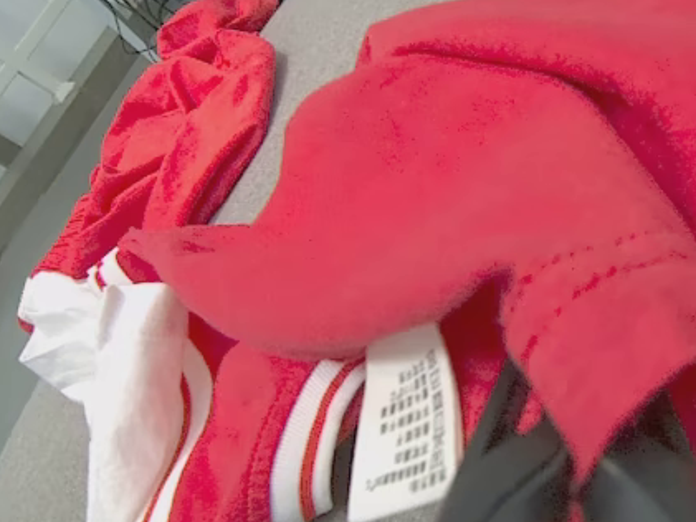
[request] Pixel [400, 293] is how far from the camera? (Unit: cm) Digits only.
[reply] 13.7
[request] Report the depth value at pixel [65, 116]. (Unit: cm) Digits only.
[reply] 283.9
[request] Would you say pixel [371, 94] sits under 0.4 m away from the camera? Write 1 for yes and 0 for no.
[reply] 1
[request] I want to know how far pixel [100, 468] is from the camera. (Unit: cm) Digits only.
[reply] 28.3
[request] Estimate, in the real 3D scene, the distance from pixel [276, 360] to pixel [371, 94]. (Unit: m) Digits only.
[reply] 0.086
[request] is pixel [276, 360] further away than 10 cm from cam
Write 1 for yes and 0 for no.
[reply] 1
